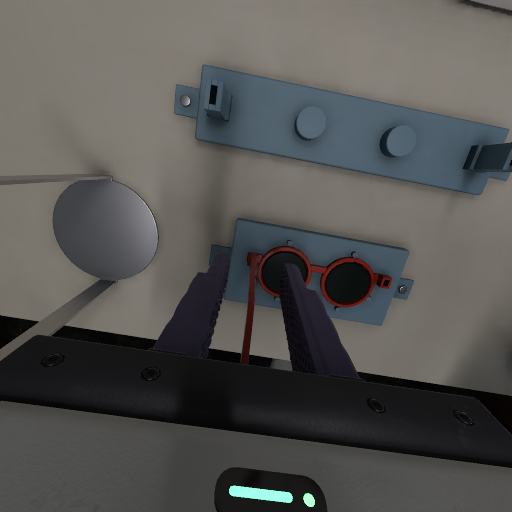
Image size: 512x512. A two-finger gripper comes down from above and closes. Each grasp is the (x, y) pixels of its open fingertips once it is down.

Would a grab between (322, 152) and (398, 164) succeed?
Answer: No

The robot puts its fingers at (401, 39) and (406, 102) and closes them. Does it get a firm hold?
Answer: No

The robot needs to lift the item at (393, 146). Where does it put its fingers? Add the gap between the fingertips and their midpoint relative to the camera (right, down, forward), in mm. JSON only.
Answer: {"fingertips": [[393, 113], [398, 168]], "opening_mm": 47, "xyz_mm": [126, -103, 240]}

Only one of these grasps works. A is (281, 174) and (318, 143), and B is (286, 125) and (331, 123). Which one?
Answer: B

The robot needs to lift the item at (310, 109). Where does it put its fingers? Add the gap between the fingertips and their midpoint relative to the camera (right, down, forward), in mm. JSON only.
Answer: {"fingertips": [[290, 103], [325, 146]], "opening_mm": 49, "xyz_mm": [46, -116, 236]}

